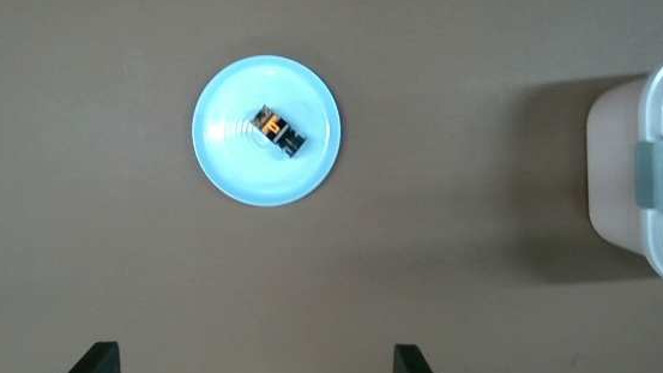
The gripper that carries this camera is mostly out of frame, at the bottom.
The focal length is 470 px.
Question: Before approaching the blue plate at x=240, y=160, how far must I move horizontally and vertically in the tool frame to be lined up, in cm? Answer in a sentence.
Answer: Aligning the claw with the blue plate at x=240, y=160 in the gripper's frame takes 5 centimetres left and 7 centimetres up.

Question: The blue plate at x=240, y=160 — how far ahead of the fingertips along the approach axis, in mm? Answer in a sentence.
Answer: Measured along the approach axis, the fingertips are short of the blue plate at x=240, y=160 by 437 millimetres.

